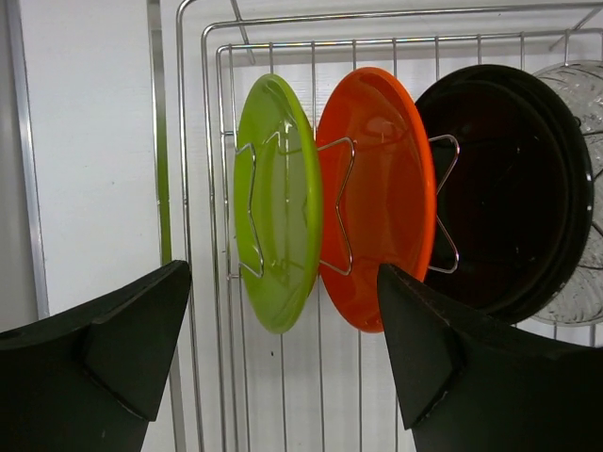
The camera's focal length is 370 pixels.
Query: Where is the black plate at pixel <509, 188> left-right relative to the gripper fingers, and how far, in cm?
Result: Should be 11.6 cm to the right.
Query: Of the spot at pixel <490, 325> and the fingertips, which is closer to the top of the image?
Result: The fingertips are closer to the top edge than the spot at pixel <490, 325>.
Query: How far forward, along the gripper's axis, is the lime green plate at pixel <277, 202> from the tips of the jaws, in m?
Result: Approximately 0.052 m.
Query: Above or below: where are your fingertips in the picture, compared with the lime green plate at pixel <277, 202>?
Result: The fingertips appear below the lime green plate at pixel <277, 202> in the picture.
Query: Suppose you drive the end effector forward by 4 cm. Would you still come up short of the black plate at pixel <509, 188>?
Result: yes
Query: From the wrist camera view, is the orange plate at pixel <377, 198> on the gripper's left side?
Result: no
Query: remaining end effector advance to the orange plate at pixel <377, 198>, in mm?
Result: Close to 56 mm.
